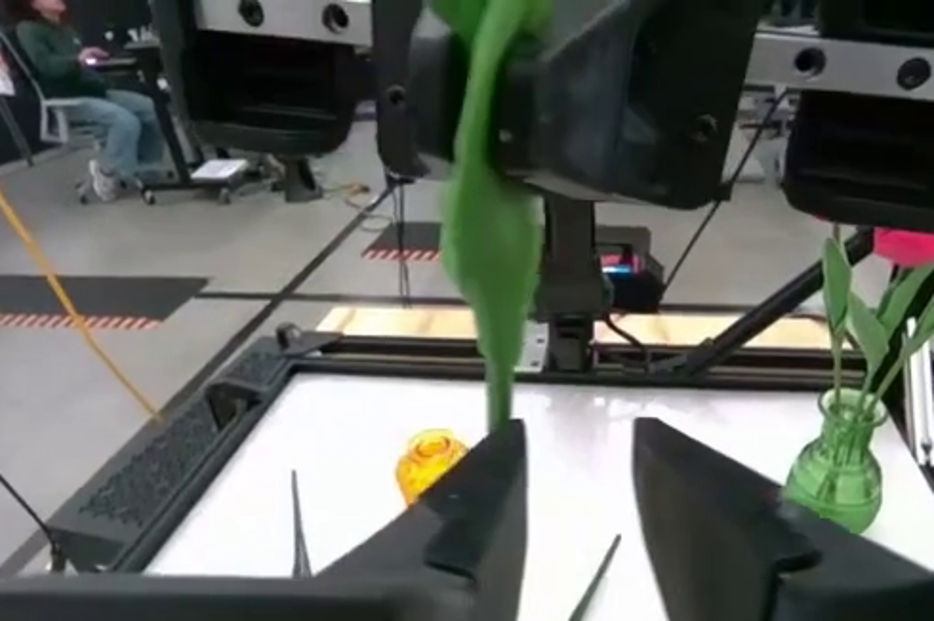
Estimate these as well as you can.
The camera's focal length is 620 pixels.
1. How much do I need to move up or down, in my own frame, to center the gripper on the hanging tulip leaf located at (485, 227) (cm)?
up 4.3
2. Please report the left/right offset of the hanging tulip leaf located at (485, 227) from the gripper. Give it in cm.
left 1.4
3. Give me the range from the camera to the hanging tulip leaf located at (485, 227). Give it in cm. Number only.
7.6
